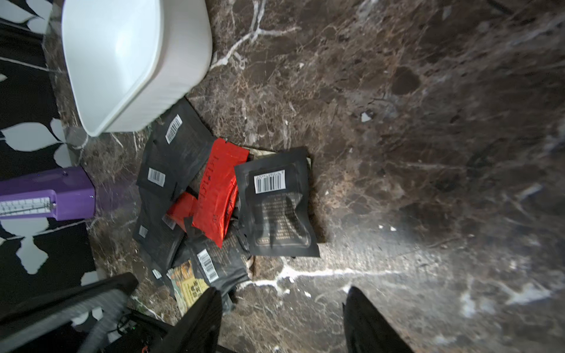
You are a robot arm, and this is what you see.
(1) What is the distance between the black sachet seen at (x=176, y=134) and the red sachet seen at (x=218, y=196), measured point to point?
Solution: 10.4 cm.
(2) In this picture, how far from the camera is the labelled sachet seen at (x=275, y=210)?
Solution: 18.6 cm.
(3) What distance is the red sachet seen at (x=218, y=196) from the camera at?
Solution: 21.6 cm.
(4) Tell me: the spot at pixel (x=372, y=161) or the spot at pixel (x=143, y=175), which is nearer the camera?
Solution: The spot at pixel (x=372, y=161).
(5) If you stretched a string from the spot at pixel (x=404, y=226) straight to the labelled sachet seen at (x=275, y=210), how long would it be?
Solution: 10.3 cm.
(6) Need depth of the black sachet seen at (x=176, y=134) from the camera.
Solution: 25.5 cm.
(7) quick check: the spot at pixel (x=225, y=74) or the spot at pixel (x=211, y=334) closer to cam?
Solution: The spot at pixel (x=211, y=334).
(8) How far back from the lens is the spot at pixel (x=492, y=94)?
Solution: 10.9 cm.
